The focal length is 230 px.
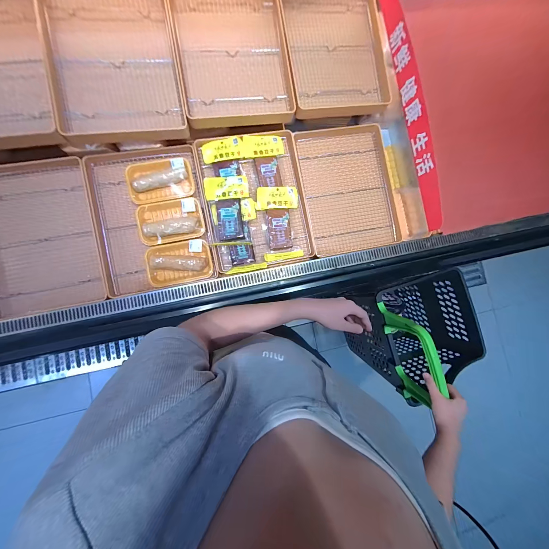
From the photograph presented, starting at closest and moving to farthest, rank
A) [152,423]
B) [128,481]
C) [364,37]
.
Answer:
[128,481], [152,423], [364,37]

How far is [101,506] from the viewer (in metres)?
0.117

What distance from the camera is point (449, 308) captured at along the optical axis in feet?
3.398

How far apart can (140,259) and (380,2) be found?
1034mm

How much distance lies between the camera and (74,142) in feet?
1.950

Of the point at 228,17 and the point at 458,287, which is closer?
the point at 228,17

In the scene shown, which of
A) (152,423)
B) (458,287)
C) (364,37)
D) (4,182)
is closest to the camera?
(152,423)

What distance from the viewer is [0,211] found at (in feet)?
2.052

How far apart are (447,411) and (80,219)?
3.428 feet

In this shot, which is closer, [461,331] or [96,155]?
[96,155]

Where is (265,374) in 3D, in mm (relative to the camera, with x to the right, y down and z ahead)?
(-9, 102, 239)

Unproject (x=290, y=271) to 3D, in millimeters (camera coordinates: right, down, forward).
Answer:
(57, -11, 823)

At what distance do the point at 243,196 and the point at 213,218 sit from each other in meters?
0.112

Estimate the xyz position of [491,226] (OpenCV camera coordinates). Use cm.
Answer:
(85.1, -18.6, 91.9)

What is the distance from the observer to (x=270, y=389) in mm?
222

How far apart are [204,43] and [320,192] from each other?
52.3 centimetres

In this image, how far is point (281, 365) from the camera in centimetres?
25.6

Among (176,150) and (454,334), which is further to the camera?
(454,334)

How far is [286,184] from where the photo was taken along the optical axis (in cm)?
73.7

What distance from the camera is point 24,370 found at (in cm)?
113.6

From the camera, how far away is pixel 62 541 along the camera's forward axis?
0.108 meters

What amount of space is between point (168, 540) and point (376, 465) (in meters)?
0.173

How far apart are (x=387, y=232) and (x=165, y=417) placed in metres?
0.805
